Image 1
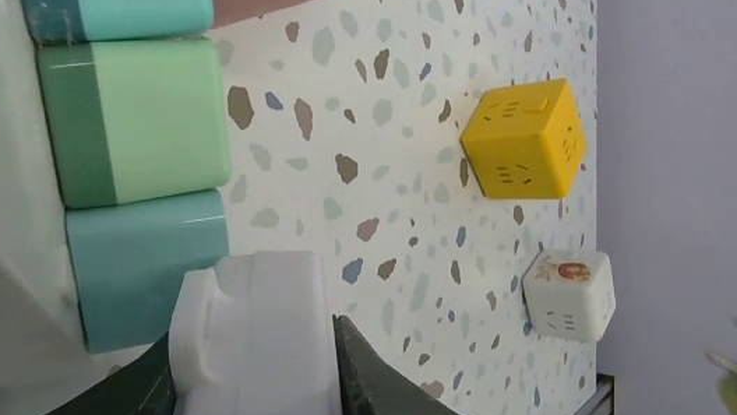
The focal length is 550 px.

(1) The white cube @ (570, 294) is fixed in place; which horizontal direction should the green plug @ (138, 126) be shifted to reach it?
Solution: right
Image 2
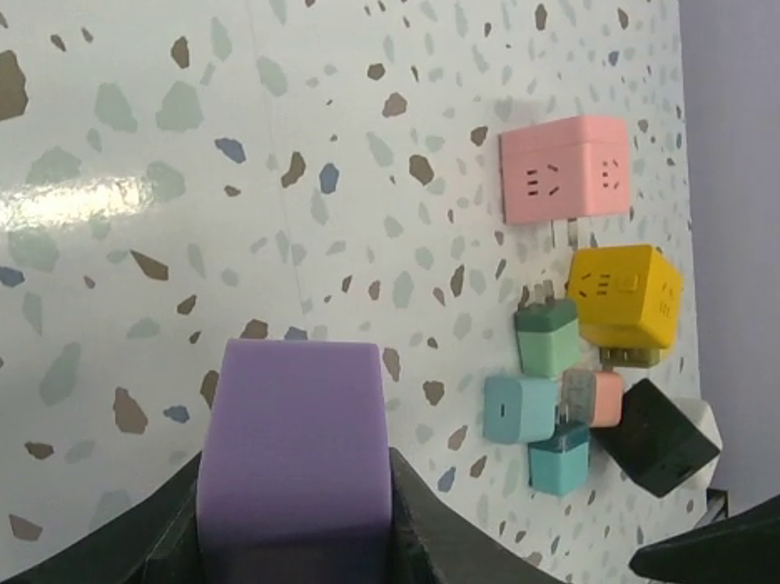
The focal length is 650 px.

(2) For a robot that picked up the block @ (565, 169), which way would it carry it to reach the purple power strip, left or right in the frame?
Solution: left
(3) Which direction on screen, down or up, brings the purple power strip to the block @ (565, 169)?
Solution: up
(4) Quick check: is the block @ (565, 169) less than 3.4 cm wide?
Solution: no
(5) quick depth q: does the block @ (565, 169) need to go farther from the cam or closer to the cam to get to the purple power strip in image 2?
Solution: closer
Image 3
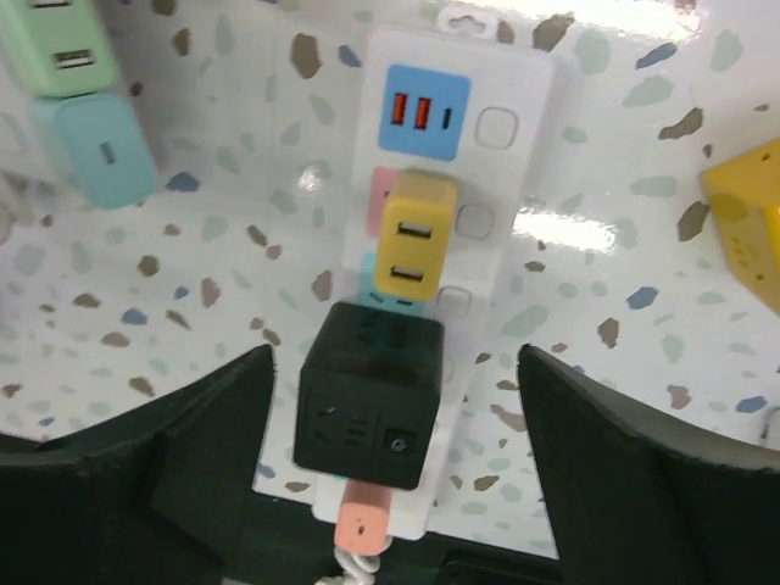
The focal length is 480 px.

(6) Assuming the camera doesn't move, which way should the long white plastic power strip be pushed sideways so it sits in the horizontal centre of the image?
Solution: left
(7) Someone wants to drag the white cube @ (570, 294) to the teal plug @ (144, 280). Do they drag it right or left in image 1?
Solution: left
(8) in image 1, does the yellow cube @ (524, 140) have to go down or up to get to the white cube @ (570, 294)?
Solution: down
